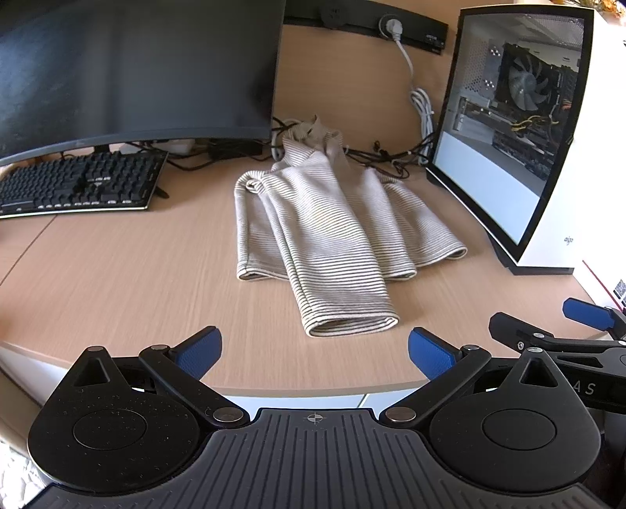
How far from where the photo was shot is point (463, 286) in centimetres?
33.0

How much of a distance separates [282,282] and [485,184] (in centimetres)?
37.4

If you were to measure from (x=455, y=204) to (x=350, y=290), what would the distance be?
361 millimetres

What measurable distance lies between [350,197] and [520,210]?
253 millimetres

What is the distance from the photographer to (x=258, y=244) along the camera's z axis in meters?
0.33

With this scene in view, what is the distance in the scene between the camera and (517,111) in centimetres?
33.4

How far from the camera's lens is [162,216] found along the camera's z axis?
1.217 feet

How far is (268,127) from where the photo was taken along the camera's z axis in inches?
15.61

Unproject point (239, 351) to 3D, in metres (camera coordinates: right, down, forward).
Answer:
(-0.060, 0.077, 0.232)

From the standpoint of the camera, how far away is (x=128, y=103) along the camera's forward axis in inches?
13.78

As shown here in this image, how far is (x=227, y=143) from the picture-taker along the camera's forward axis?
53.9cm

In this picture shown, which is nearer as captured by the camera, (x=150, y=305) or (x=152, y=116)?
(x=150, y=305)

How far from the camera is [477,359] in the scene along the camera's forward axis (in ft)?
0.27

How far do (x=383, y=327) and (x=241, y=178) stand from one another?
294mm

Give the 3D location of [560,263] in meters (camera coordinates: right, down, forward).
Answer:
(0.410, 0.008, 0.358)

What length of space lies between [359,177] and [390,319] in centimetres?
28.0

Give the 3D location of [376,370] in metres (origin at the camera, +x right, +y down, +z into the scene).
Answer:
(0.055, 0.095, 0.232)

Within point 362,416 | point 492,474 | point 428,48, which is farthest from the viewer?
point 428,48

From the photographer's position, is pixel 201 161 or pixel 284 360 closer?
pixel 284 360

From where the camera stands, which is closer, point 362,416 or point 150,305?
point 362,416

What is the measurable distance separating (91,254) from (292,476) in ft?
1.21

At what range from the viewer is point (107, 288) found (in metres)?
0.26

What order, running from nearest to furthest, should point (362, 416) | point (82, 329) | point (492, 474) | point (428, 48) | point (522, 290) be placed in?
1. point (492, 474)
2. point (362, 416)
3. point (82, 329)
4. point (522, 290)
5. point (428, 48)
